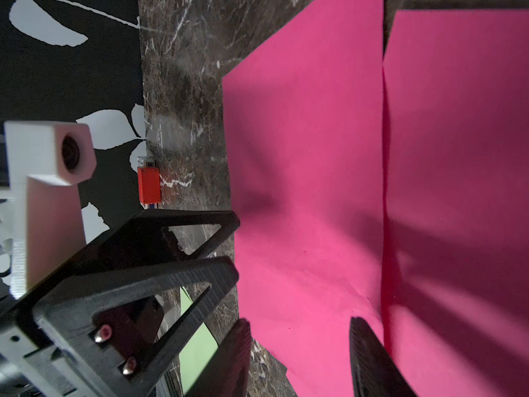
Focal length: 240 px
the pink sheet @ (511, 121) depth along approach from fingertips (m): 0.009
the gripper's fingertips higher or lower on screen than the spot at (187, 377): higher
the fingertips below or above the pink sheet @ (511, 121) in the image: below
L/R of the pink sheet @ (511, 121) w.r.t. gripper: right
